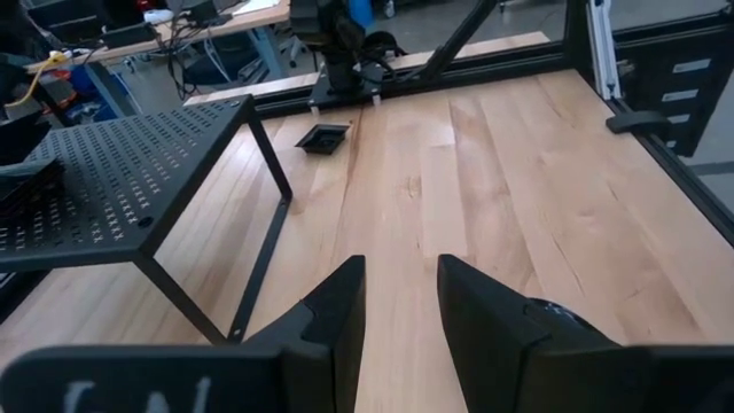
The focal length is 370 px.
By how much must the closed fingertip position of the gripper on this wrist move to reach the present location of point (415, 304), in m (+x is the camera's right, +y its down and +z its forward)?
(0.028, 0.061, 0.203)

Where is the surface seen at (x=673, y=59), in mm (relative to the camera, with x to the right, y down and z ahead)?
(445, -221, 538)

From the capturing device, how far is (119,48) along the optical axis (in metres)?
1.932

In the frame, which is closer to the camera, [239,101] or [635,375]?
[635,375]

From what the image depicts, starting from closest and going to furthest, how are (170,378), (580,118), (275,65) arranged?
(170,378) → (580,118) → (275,65)

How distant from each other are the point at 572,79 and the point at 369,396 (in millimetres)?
525

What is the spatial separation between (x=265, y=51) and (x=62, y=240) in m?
2.400

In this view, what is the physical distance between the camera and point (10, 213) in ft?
0.851

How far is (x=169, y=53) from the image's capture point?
6.303ft

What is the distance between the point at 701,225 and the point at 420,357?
0.265m

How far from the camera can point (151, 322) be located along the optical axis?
360 mm

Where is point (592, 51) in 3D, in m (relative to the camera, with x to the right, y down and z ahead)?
(0.308, -0.220, 0.508)

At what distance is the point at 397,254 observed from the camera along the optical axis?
0.360 metres

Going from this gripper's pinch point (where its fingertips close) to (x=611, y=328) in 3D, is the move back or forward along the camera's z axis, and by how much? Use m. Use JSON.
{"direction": "forward", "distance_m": 0.154}

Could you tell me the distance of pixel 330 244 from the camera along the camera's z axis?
38.9 centimetres

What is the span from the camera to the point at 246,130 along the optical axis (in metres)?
0.648

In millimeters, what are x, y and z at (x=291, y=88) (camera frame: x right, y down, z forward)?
(-147, -228, 698)

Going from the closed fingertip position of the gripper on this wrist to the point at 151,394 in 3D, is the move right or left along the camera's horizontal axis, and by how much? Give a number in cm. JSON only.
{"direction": "left", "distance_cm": 3.0}

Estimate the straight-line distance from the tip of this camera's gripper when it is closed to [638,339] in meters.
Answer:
0.239

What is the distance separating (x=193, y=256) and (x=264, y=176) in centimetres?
15.2

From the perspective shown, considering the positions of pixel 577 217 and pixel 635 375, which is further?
pixel 577 217

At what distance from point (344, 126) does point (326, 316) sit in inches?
19.78

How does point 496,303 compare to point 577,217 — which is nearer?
point 496,303

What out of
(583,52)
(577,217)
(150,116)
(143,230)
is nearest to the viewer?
(143,230)

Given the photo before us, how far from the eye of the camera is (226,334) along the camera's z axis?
1.088 ft

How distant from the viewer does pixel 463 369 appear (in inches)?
3.35

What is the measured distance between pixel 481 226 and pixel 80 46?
2615 millimetres
